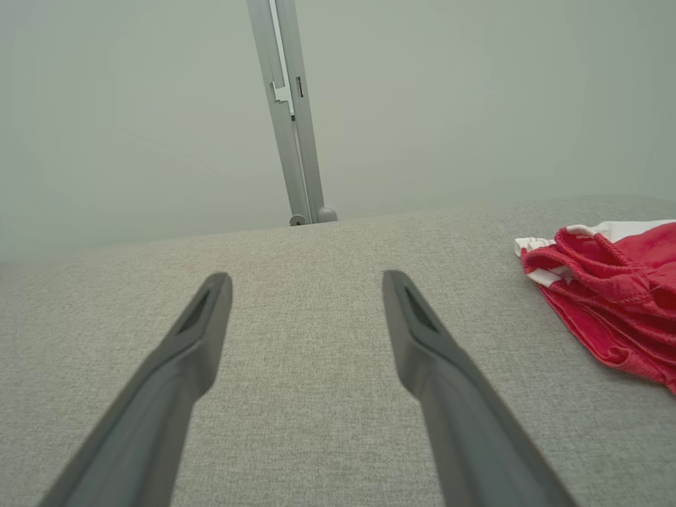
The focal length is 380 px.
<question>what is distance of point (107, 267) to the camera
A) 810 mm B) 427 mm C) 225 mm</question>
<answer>B</answer>
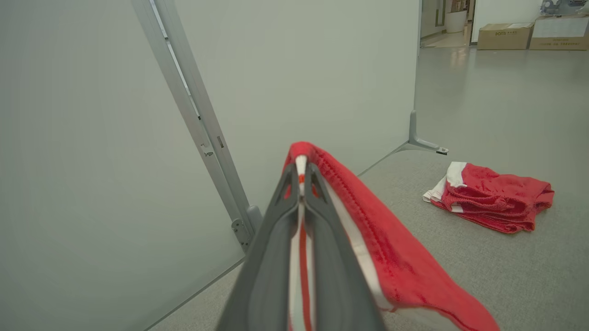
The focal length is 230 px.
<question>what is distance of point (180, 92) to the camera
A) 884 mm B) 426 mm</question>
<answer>B</answer>
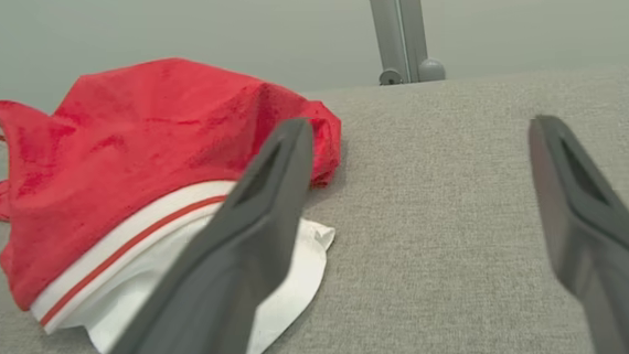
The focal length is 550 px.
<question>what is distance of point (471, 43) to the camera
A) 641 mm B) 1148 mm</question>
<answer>A</answer>
